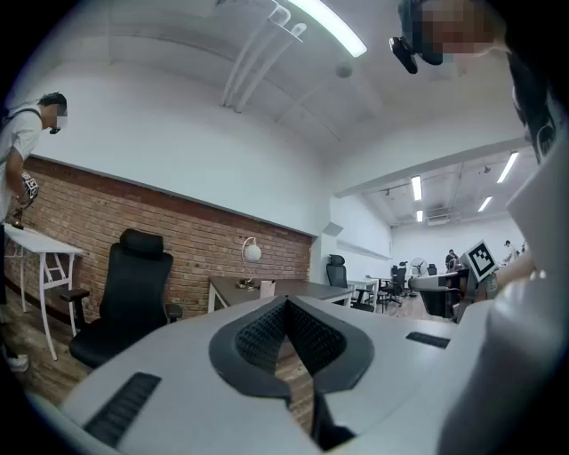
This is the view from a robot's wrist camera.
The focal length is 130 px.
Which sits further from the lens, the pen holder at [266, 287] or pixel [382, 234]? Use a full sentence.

Given pixel [382, 234] and the pen holder at [266, 287], the farther one from the lens is pixel [382, 234].

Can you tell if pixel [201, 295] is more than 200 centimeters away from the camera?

No.

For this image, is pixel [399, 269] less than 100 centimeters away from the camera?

No.

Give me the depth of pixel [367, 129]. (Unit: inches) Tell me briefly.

The camera is separated from pixel [367, 129] by 69.7 inches.

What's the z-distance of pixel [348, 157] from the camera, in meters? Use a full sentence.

Relative to the camera, pixel [348, 157] sits at a depth of 1.999 meters.

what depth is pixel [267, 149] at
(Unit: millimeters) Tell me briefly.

From the lens, pixel [267, 149] is about 1678 millimeters away.

